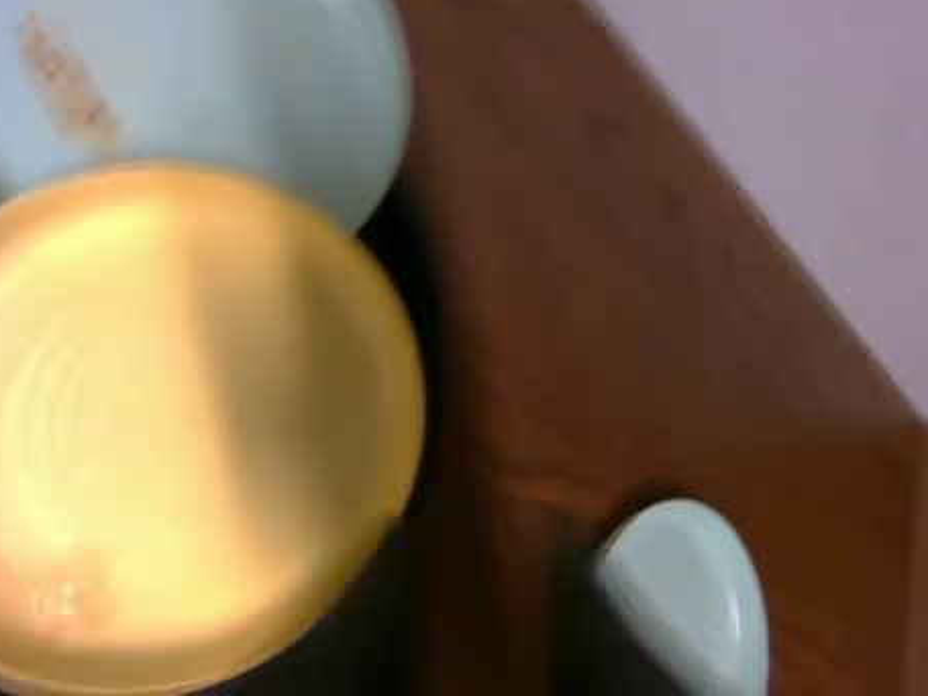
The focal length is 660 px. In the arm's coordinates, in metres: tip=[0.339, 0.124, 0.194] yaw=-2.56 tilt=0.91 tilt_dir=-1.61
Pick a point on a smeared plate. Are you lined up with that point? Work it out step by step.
Smeared plate: pixel (131, 54)
Where the gripper would land if lowered straight down: (160, 528)
Gap right in the picture ~ -0.036 m
Gap up in the picture ~ 0.179 m
Picture right, in the arm's axes = (cos(yaw), sin(yaw)) = (cos(-2.56), sin(-2.56)) = (-0.836, -0.549)
Picture up, in the arm's axes = (-sin(yaw), cos(yaw)) = (0.549, -0.836)
Move = gap right * picture right + gap up * picture up = -0.036 * (-0.836, -0.549) + 0.179 * (0.549, -0.836) = (0.128, -0.130) m
New position = tip + move = (0.339, 0.124) + (0.128, -0.130) = (0.467, -0.006) m
Length of the move = sqrt(0.128**2 + (-0.130)**2) = 0.182 m
Lined up (within 0.02 m)? 0.182 >= 0.02, so no
